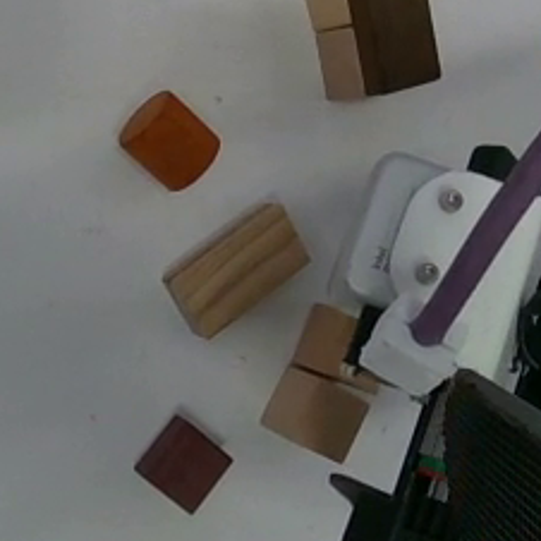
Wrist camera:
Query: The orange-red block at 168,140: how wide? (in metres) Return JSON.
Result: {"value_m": 0.037}
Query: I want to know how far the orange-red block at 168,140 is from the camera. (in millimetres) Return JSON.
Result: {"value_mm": 363}
